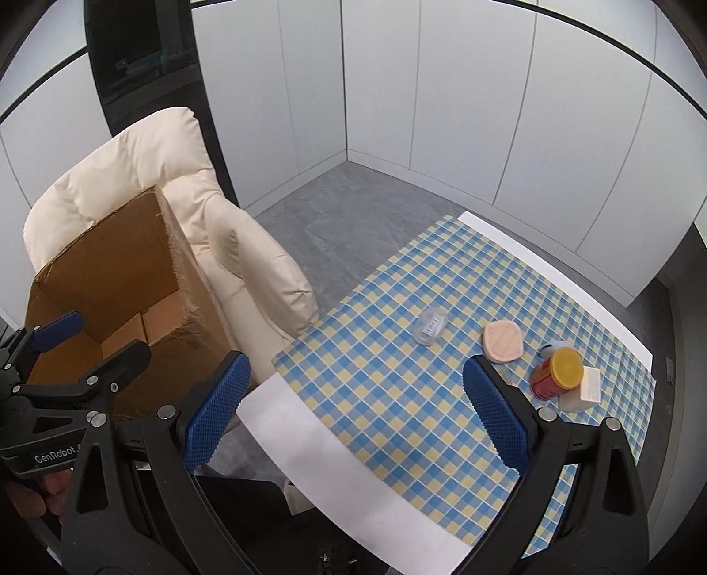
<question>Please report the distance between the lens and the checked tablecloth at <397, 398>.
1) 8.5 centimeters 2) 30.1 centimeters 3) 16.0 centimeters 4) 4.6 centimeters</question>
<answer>2)</answer>
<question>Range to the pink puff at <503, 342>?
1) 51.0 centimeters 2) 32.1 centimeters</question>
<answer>2)</answer>
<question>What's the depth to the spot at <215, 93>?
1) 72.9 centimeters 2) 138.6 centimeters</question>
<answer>1)</answer>
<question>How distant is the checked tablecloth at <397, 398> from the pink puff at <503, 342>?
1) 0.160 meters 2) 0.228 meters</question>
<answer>1)</answer>
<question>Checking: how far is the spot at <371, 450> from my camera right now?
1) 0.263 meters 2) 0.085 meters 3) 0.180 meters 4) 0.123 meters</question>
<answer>1)</answer>
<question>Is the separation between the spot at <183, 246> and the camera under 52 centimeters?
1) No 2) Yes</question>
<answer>2)</answer>
